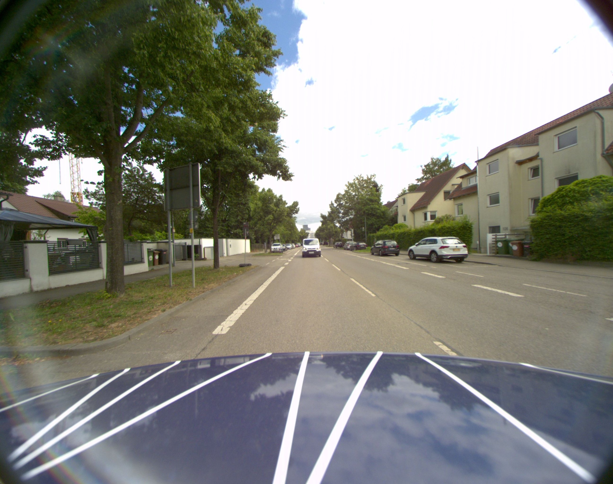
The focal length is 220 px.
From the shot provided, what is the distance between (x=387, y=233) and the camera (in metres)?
32.0

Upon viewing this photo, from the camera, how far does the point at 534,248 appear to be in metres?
11.8

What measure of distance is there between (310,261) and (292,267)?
333 centimetres

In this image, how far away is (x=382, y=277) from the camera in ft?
30.9

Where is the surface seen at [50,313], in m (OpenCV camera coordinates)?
(-6.01, 1.61, 5.04)

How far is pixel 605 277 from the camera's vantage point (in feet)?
25.8

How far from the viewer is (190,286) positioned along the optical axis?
27.1 feet

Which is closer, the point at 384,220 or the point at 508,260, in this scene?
the point at 508,260

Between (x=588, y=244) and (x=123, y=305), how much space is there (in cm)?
1773

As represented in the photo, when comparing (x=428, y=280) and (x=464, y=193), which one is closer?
(x=428, y=280)

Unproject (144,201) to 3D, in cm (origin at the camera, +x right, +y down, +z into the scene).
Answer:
(-918, -242, 1213)

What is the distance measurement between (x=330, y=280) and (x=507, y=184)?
18342 mm

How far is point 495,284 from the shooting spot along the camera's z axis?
747 cm

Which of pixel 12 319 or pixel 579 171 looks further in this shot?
pixel 579 171

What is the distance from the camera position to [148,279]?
10.3 m

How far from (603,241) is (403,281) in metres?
9.02

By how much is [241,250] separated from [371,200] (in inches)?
1043

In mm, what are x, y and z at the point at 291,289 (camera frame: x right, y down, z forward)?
(-568, 1617, 7777)

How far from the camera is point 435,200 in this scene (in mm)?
29574

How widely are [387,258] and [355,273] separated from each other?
8.32m

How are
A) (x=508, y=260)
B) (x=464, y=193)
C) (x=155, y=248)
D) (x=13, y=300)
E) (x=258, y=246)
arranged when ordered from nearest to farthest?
(x=13, y=300), (x=508, y=260), (x=155, y=248), (x=464, y=193), (x=258, y=246)

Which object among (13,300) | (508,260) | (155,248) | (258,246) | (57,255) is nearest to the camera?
(13,300)

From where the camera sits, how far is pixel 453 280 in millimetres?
8297
